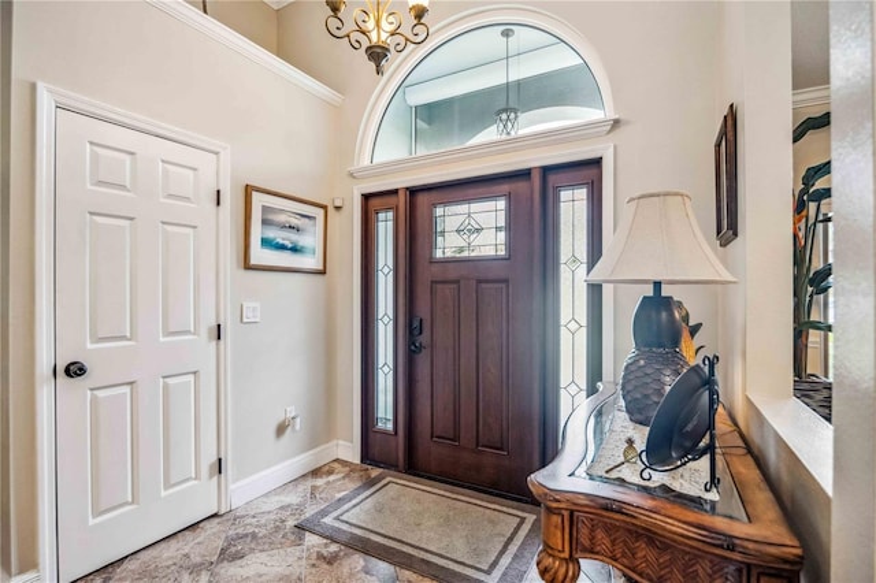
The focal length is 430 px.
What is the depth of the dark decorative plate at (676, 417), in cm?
98.3
